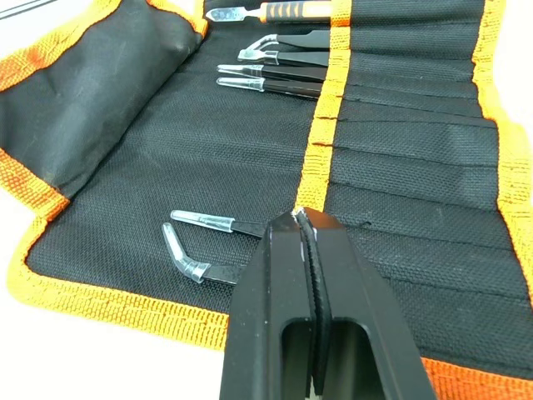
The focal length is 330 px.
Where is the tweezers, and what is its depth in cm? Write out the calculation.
Pixel: (311, 74)
Opposite edges: (217, 67), (324, 74)
Size in the image = √((324 - 217)² + (74 - 67)²) = 107 px
True size ≈ 5.7 cm
Depth = focal length · true size / size in the image = 330 · 5.7 / 107 = 17.6 cm
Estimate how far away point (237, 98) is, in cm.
15.9
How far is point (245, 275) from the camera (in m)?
0.070
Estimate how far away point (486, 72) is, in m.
0.150
